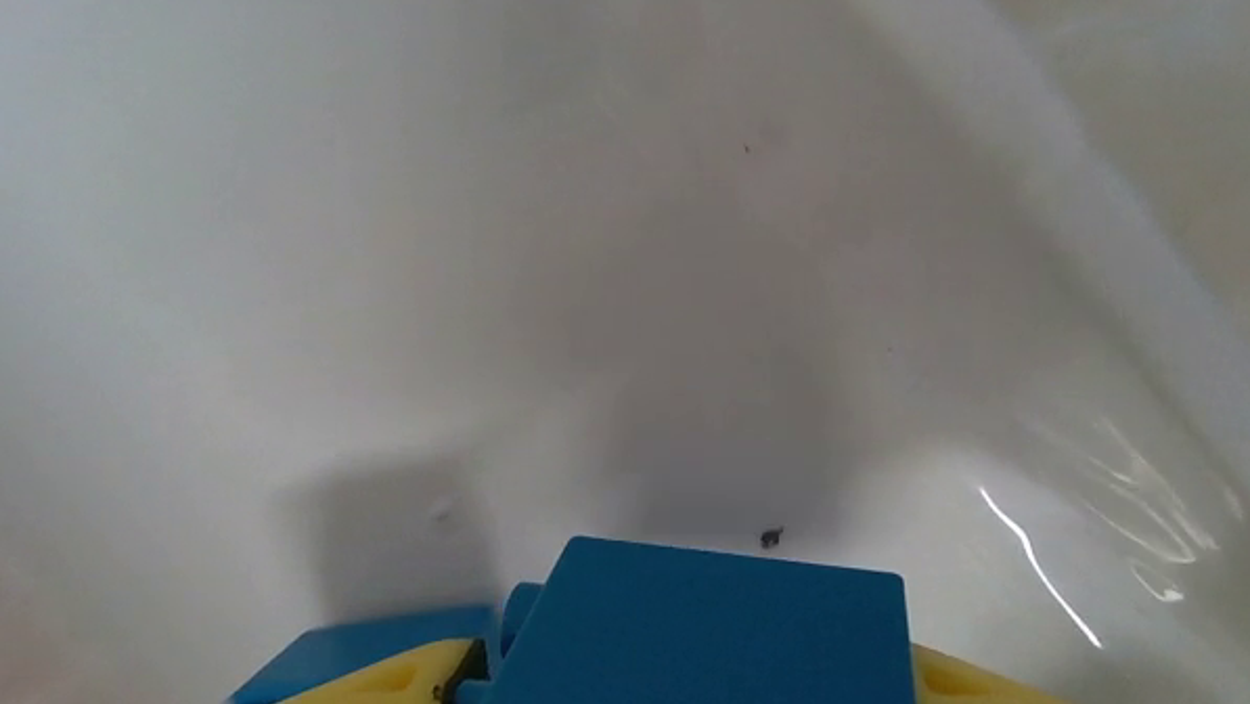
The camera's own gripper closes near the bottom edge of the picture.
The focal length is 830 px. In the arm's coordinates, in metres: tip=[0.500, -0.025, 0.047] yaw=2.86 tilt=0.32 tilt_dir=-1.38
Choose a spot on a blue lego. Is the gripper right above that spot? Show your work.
Blue lego: at (694, 698)
Where the gripper would land: (675, 693)
Error right in the picture ≈ 0.004 m
Error up in the picture ≈ 0.012 m
Picture right, in the arm's axes = (cos(yaw), sin(yaw)) = (cos(2.86), sin(2.86)) = (-0.961, 0.278)
Picture up, in the arm's axes = (-sin(yaw), cos(yaw)) = (-0.278, -0.961)
Move = error right · picture right + error up · picture up = 0.004 · (-0.961, 0.278) + 0.012 · (-0.278, -0.961) = (-0.007, -0.010) m
New position = tip + move = (0.500, -0.025) + (-0.007, -0.010) = (0.493, -0.035) m
Distance to move = √((-0.007)² + (-0.010)²) = 0.012 m
Lined up (within 0.02 m)? 0.012 < 0.02, so yes
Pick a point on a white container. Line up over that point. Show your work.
White container: at (629, 185)
Where the gripper would land: (675, 693)
Error right in the picture ≈ -0.011 m
Error up in the picture ≈ 0.058 m
Picture right, in the arm's axes = (cos(yaw), sin(yaw)) = (cos(2.86), sin(2.86)) = (-0.961, 0.278)
Picture up, in the arm's axes = (-sin(yaw), cos(yaw)) = (-0.278, -0.961)
Move = error right · picture right + error up · picture up = -0.011 · (-0.961, 0.278) + 0.058 · (-0.278, -0.961) = (-0.006, -0.059) m
New position = tip + move = (0.500, -0.025) + (-0.006, -0.059) = (0.494, -0.084) m
Distance to move = √((-0.006)² + (-0.059)²) = 0.059 m
Lined up before the move (within 0.02 m)? 0.059 ≥ 0.02, so no
